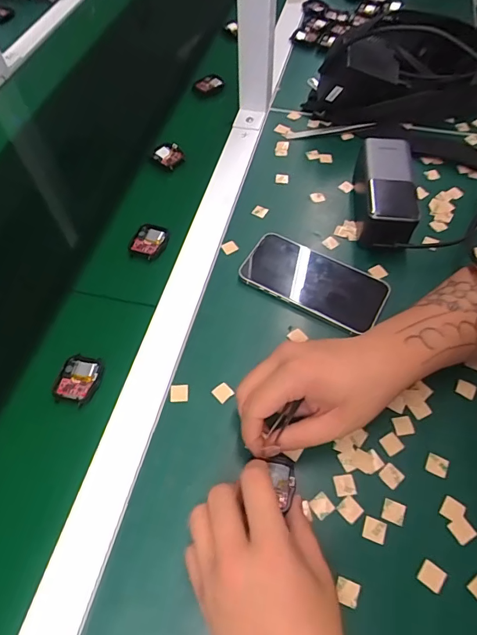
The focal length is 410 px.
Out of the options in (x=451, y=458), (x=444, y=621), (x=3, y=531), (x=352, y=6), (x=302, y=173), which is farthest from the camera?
(x=352, y=6)

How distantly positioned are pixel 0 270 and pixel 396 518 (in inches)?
33.69

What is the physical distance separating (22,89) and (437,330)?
0.777 meters

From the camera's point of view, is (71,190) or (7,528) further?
(71,190)

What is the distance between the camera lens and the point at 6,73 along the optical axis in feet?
2.216

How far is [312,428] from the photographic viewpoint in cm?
31.0

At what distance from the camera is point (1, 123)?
734mm

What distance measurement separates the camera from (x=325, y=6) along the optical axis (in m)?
0.753

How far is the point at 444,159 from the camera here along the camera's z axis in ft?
1.761

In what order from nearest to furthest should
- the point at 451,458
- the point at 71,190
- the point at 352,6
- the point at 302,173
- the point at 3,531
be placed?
1. the point at 451,458
2. the point at 3,531
3. the point at 302,173
4. the point at 352,6
5. the point at 71,190

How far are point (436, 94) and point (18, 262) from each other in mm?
822

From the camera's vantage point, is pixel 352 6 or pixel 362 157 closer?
pixel 362 157

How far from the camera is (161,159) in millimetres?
548

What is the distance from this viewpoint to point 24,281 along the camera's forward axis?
89.1 cm

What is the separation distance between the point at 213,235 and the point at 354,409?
0.445 metres

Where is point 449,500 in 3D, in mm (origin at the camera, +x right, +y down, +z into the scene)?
(166, 144, 330)

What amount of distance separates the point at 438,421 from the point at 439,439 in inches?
0.65

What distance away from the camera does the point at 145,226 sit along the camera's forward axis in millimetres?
475

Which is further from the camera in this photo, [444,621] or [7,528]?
[7,528]

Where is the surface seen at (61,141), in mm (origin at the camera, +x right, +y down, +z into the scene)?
(-351, -349, 806)

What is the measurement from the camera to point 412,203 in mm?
427

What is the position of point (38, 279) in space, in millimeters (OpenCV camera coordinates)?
(-449, -85, 911)

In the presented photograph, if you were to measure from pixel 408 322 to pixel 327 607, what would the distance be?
21.2cm
